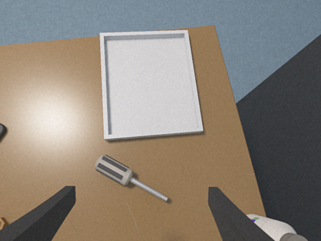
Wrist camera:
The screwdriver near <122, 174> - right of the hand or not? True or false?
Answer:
False.
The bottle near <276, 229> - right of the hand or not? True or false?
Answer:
True.
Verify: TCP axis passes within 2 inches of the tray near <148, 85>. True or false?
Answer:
False.
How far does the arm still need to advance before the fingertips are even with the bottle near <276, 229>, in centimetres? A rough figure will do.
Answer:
10 centimetres.
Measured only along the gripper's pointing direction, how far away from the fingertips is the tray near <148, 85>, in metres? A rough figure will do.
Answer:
0.24 metres.
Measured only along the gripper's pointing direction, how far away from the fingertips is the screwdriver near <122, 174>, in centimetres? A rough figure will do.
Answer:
16 centimetres.
